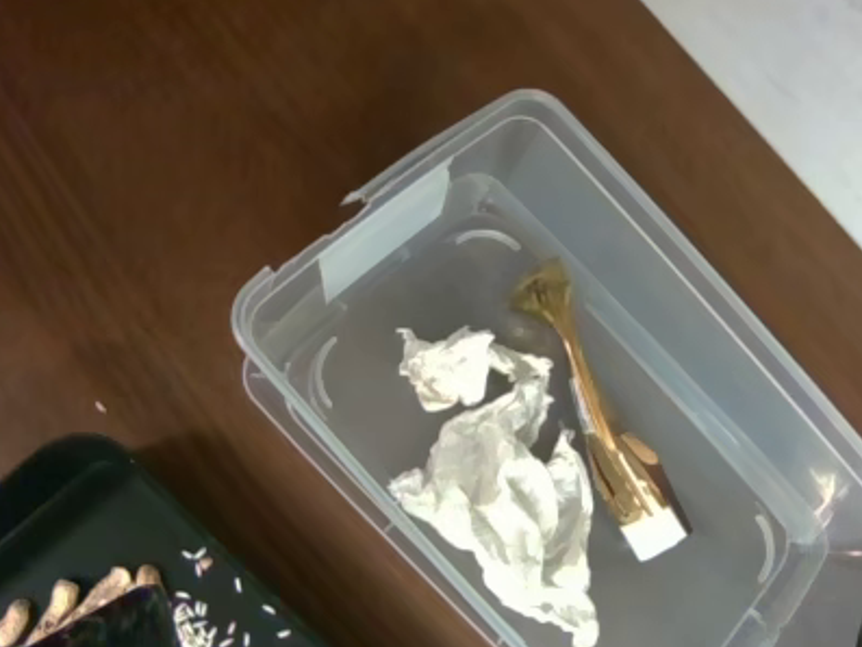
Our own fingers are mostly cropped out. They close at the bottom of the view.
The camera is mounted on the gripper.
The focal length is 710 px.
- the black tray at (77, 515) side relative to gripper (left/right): Left.
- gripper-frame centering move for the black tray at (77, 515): Left: 21.5 centimetres / down: 13.6 centimetres.
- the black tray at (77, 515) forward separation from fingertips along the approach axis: 19.9 centimetres.
